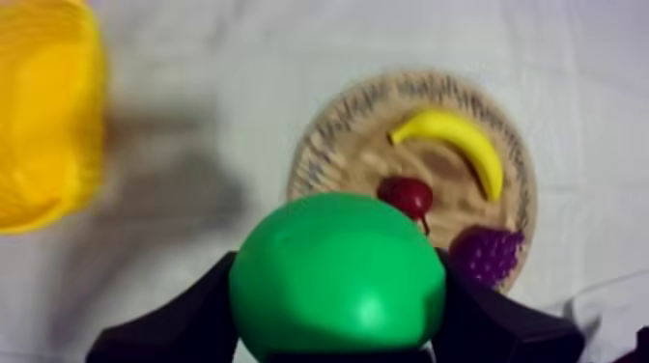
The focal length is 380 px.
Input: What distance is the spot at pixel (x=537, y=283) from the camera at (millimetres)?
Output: about 465 mm
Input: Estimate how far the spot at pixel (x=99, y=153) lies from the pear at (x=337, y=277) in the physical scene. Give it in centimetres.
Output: about 34.4 cm
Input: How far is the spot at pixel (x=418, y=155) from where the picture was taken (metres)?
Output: about 0.430 m
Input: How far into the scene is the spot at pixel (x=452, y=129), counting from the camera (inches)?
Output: about 15.8 in
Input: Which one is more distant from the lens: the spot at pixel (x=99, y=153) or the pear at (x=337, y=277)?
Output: the spot at pixel (x=99, y=153)
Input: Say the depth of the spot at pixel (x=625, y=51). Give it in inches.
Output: about 19.9 in
